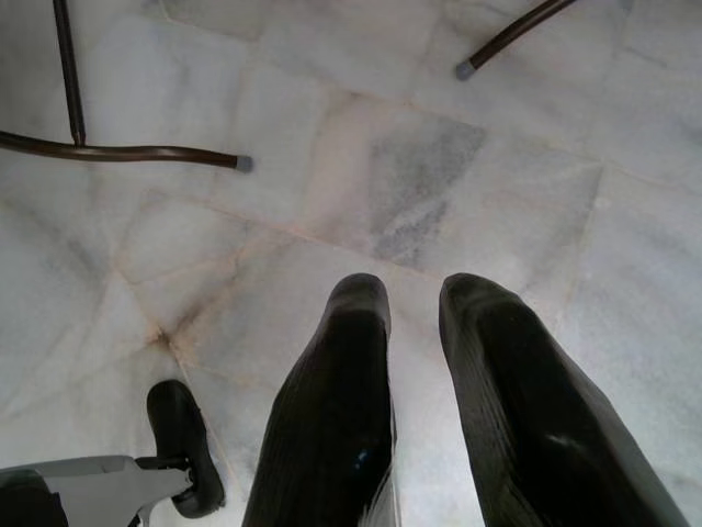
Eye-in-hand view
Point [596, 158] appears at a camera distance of 68.1cm.
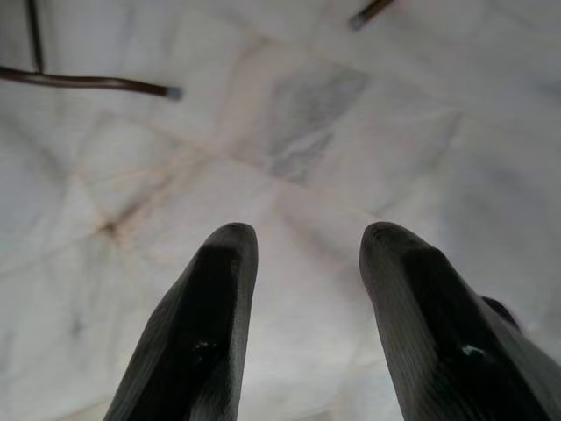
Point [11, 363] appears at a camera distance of 77.6cm.
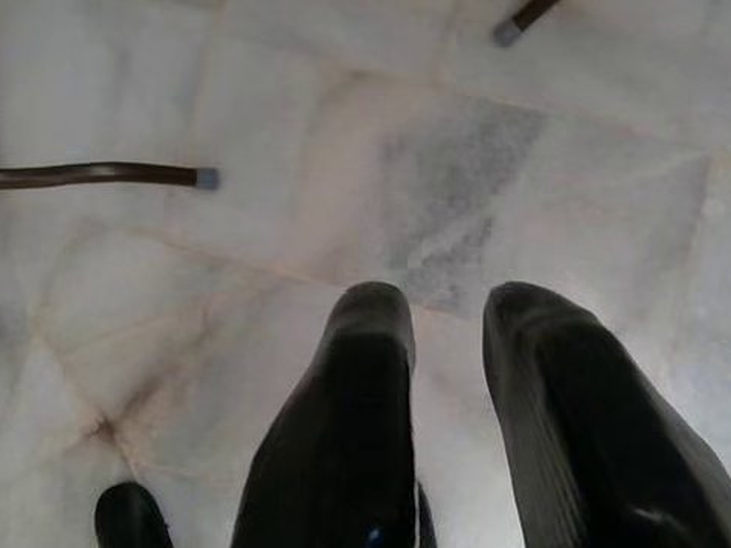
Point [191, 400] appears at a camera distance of 68.0cm.
